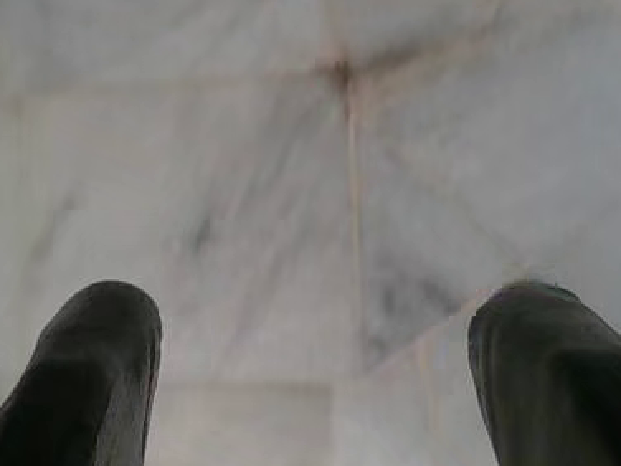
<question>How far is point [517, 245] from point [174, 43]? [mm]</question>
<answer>423</answer>
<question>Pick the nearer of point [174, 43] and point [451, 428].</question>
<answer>point [451, 428]</answer>
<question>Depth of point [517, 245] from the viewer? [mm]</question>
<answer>627</answer>
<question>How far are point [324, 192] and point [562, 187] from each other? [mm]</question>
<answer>219</answer>
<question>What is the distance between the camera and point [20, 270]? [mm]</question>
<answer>733</answer>
